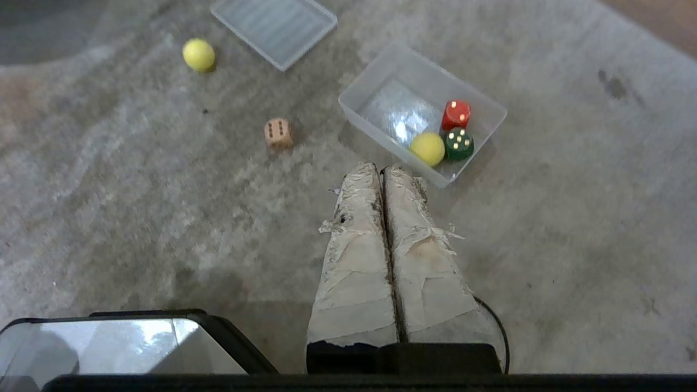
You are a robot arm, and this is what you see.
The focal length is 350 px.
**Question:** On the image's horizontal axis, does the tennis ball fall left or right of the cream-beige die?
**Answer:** right

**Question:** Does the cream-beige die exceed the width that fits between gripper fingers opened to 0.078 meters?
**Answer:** no

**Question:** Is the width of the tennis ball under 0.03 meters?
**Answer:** no

